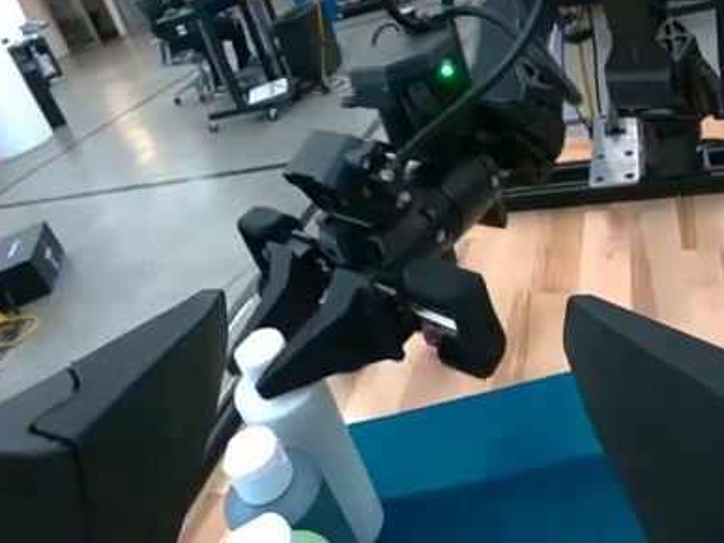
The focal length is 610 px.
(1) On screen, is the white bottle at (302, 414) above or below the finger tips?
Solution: below
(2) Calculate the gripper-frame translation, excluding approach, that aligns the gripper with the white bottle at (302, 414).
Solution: left by 32 millimetres; down by 152 millimetres
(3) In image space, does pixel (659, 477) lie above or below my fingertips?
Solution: below
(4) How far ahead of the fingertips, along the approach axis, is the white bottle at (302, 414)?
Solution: 164 millimetres
